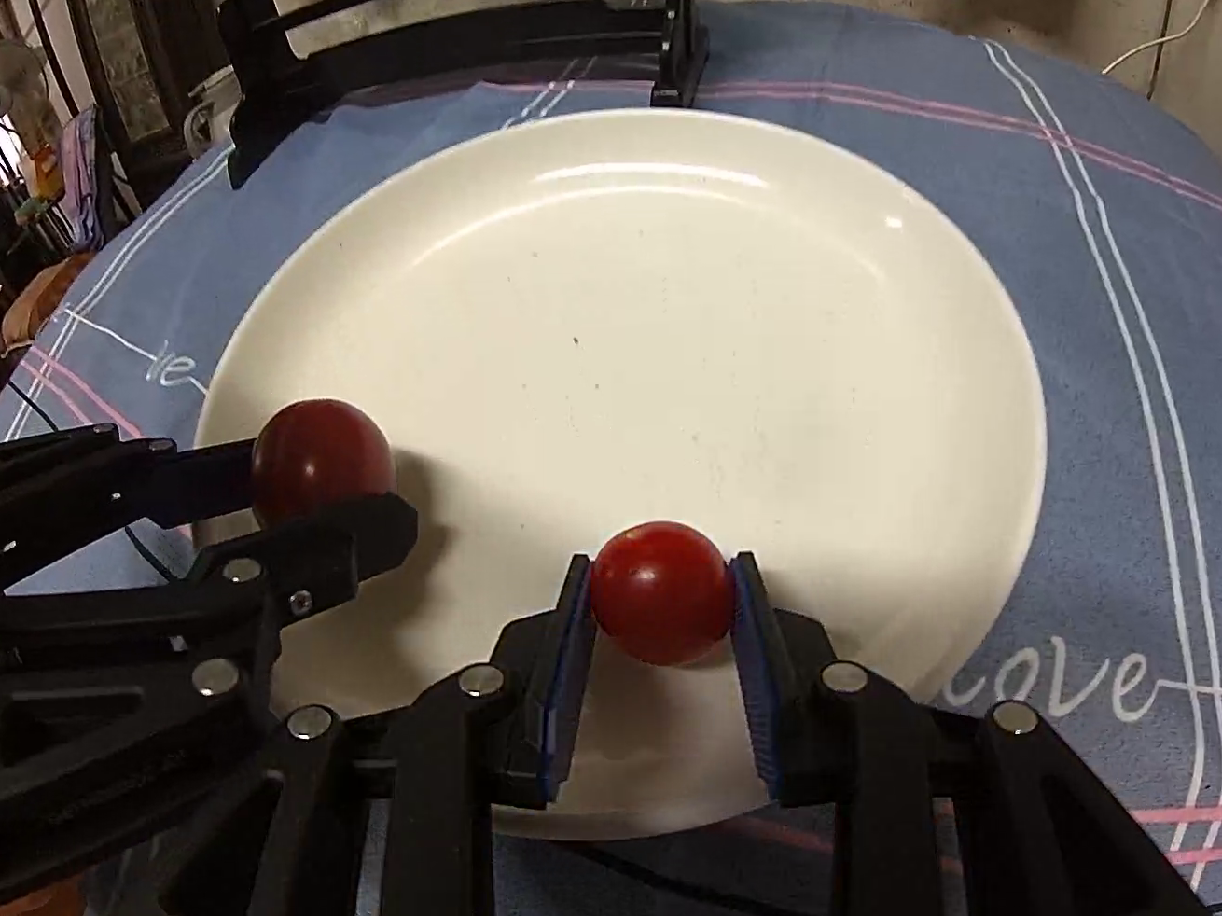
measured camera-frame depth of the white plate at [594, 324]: 18.7 cm.
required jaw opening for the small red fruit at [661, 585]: 2.8 cm.
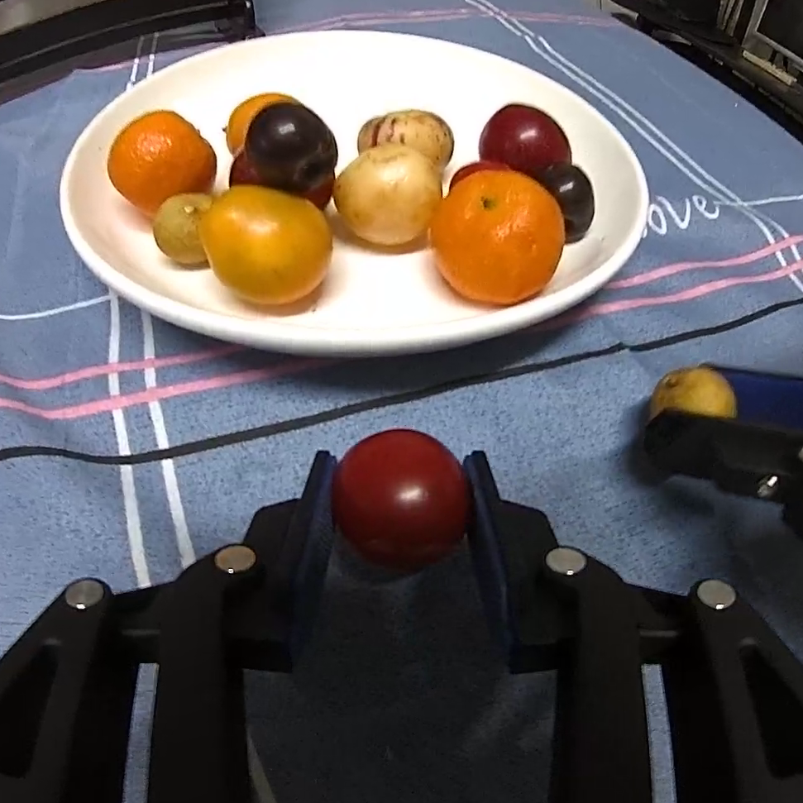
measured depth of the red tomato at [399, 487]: 10.1 cm.
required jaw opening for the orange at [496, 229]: 4.3 cm.
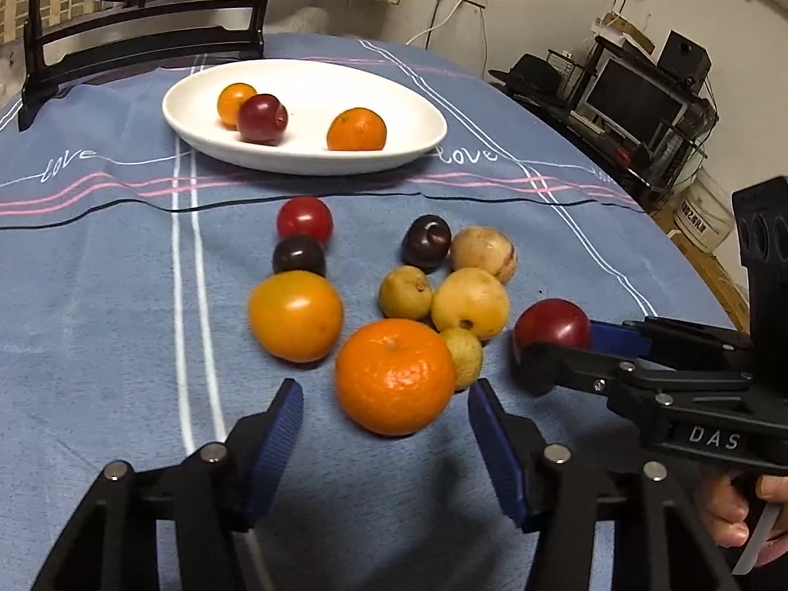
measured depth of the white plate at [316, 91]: 33.6 cm.
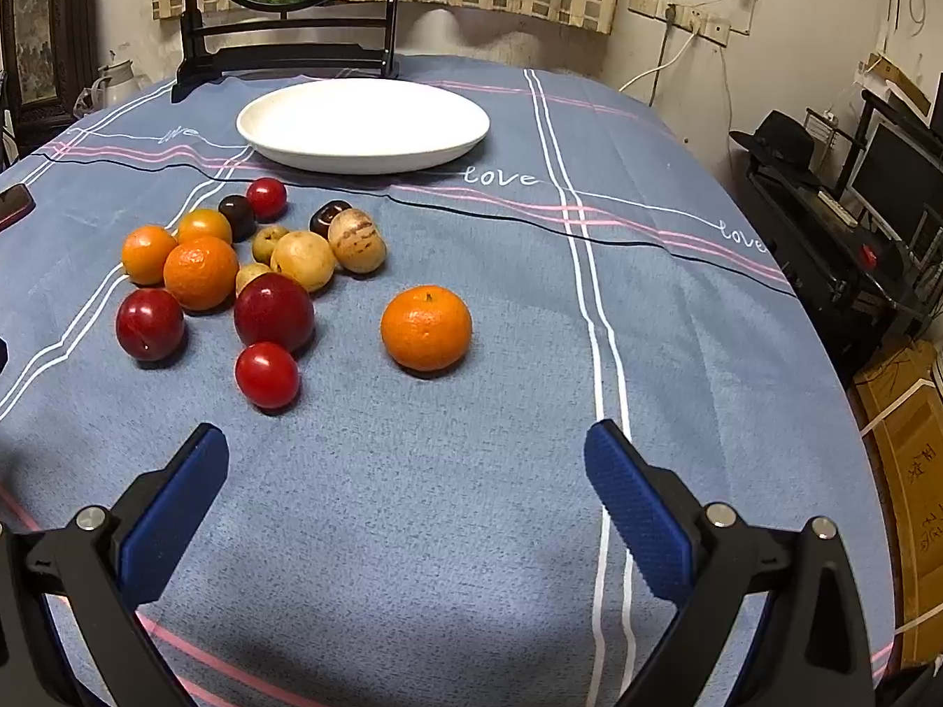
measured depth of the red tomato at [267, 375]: 17.9 cm.
